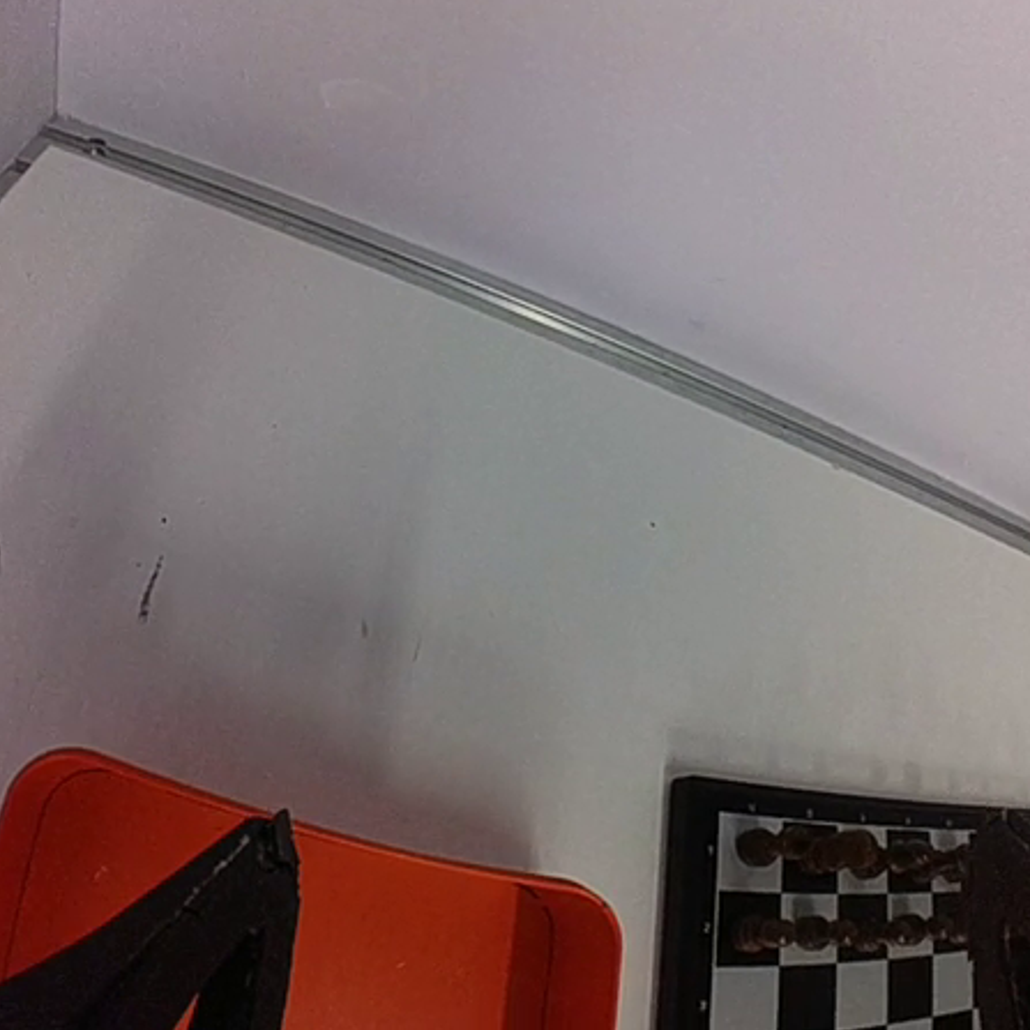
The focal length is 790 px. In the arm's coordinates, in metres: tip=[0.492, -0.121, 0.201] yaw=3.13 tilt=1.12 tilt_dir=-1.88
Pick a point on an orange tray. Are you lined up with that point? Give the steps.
Orange tray: at (415, 943)
Spot straight below the gripper: (347, 897)
Offset right in the image ≈ 0.025 m
Offset up in the image ≈ -0.013 m
Image right, in the arm's axes = (cos(yaw), sin(yaw)) = (cos(3.13), sin(3.13)) = (-1.000, 0.012)
Image up, in the arm's axes = (-sin(yaw), cos(yaw)) = (-0.012, -1.000)
Move = offset right × image right + offset up × image up = 0.025 × (-1.000, 0.012) + (-0.013) × (-0.012, -1.000) = (-0.025, 0.013) m
Goal = tip + move = (0.492, -0.121) + (-0.025, 0.013) = (0.467, -0.108) m
Length of the move = √((-0.025)² + 0.013²) = 0.028 m
Lined up (within 0.02 m)? 0.028 ≥ 0.02, so no
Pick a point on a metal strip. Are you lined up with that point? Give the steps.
Metal strip: at (402, 259)
Spot straight below the gripper: (347, 897)
Offset right in the image ≈ -0.026 m (measured parallel to the ground, though from here the point appears right of the landing spot)
Offset up in the image ≈ 0.303 m
Image right, in the arm's axes = (cos(yaw), sin(yaw)) = (cos(3.13), sin(3.13)) = (-1.000, 0.012)
Image up, in the arm's axes = (-sin(yaw), cos(yaw)) = (-0.012, -1.000)
Move = offset right × image right + offset up × image up = -0.026 × (-1.000, 0.012) + 0.303 × (-0.012, -1.000) = (0.022, -0.303) m
Goal = tip + move = (0.492, -0.121) + (0.022, -0.303) = (0.514, -0.424) m
Length of the move = √(0.022² + (-0.303)²) = 0.304 m
Lined up (within 0.02 m)? 0.304 ≥ 0.02, so no
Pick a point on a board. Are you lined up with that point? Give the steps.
Board: at (909, 989)
Spot straight below the gripper: (347, 897)
Offset right in the image ≈ 0.247 m
Offset up in the image ≈ -0.041 m
Image right, in the arm's axes = (cos(yaw), sin(yaw)) = (cos(3.13), sin(3.13)) = (-1.000, 0.012)
Image up, in the arm's axes = (-sin(yaw), cos(yaw)) = (-0.012, -1.000)
Move = offset right × image right + offset up × image up = 0.247 × (-1.000, 0.012) + (-0.041) × (-0.012, -1.000) = (-0.247, 0.044) m
Goal = tip + move = (0.492, -0.121) + (-0.247, 0.044) = (0.245, -0.077) m
Length of the move = √((-0.247)² + 0.044²) = 0.251 m
Lined up (within 0.02 m)? 0.251 ≥ 0.02, so no
